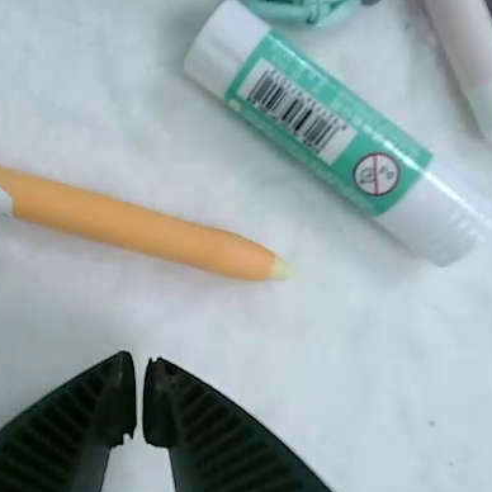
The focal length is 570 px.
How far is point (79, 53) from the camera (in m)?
0.150
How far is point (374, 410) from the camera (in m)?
0.155
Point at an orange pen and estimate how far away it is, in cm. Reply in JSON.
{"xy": [13, 189], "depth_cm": 13.1}
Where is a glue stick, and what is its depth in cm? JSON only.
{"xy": [341, 132], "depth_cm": 14.1}
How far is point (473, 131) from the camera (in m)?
0.165
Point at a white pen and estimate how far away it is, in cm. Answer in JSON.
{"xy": [474, 64], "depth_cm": 15.2}
